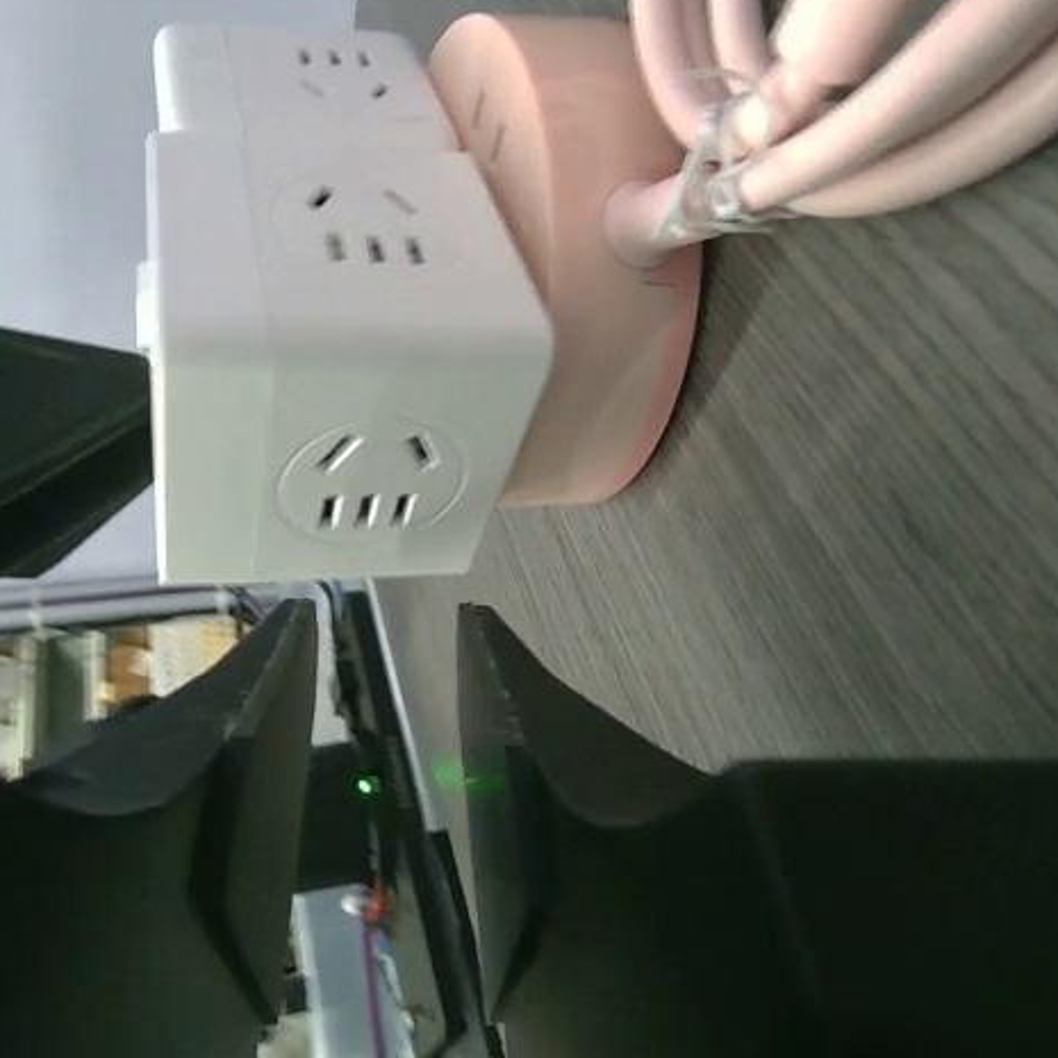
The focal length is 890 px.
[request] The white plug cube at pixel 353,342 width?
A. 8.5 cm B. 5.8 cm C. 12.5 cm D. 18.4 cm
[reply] B
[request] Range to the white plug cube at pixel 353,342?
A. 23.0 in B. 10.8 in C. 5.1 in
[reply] C
